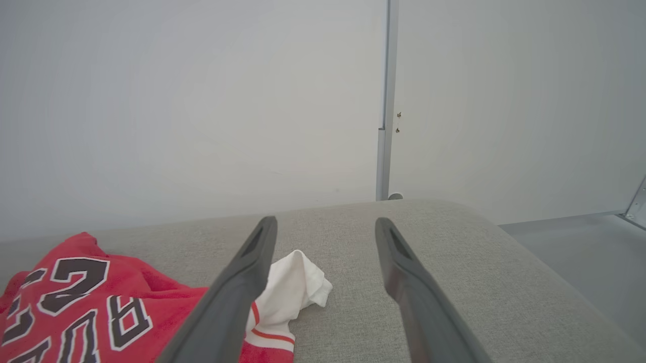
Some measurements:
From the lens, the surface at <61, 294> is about eight inches away.
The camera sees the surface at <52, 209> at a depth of twenty-two inches.
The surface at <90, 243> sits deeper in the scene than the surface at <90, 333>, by five inches.
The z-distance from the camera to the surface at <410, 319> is three inches.
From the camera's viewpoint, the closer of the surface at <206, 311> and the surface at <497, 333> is the surface at <206, 311>.
